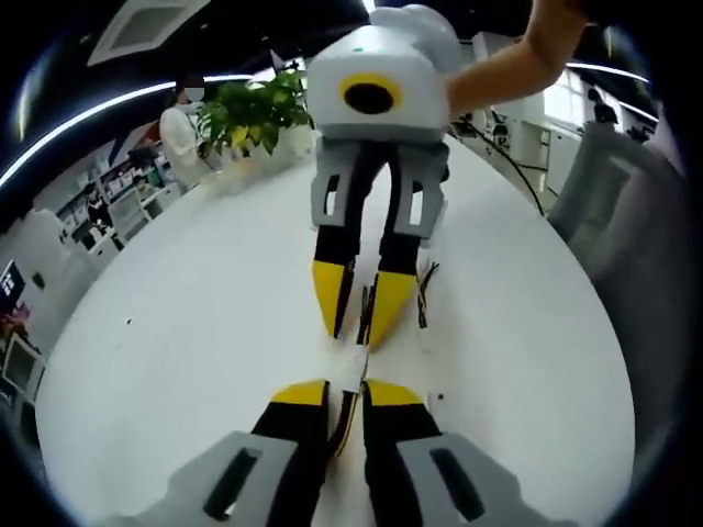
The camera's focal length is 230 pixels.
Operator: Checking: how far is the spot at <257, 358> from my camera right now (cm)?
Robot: approximately 16.3 cm
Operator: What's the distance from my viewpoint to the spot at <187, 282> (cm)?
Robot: approximately 26.8 cm
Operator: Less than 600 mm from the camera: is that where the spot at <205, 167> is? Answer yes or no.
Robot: no
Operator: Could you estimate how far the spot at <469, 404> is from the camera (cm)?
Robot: approximately 10.9 cm
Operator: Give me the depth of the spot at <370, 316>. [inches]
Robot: approximately 6.6 in
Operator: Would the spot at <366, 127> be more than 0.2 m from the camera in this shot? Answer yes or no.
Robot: no
